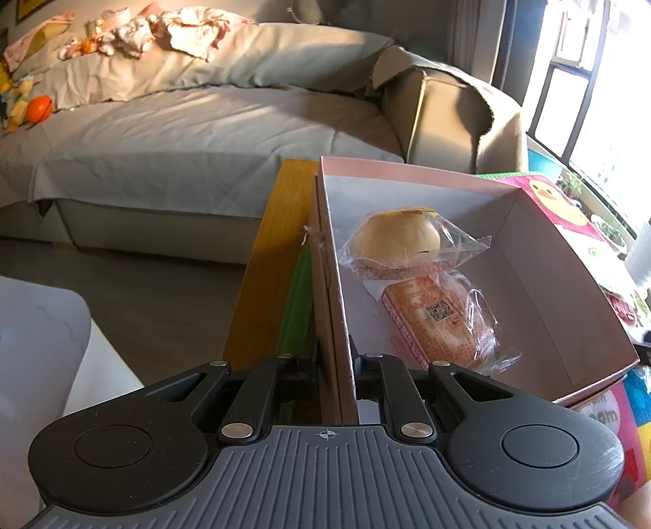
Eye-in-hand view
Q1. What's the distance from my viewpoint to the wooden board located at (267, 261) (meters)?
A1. About 0.24 meters

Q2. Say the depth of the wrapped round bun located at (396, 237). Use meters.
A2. About 0.19 meters

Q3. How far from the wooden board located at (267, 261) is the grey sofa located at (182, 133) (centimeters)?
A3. About 59 centimeters

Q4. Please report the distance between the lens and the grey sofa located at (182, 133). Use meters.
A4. About 0.63 meters

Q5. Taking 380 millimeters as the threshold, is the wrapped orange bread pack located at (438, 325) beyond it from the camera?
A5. No

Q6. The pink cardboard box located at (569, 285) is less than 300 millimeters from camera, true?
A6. Yes

